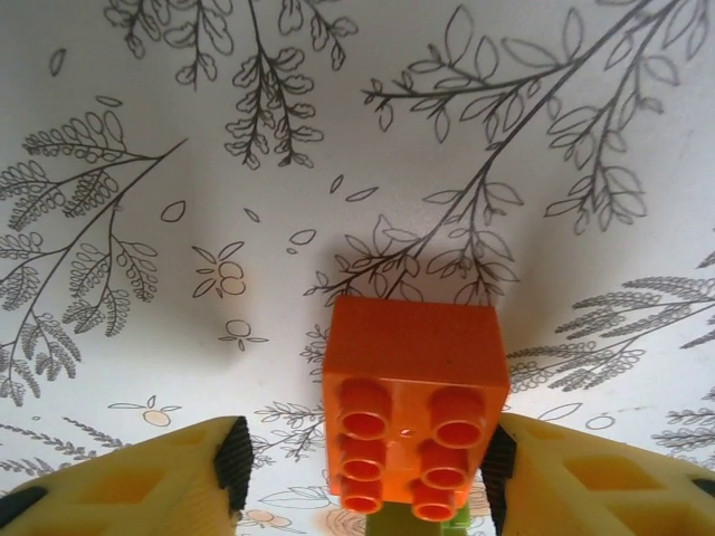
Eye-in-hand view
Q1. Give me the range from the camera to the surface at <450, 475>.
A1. approximately 3.4 inches

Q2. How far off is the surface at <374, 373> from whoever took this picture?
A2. approximately 2.8 inches

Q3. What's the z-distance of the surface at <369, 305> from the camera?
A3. approximately 3.3 inches

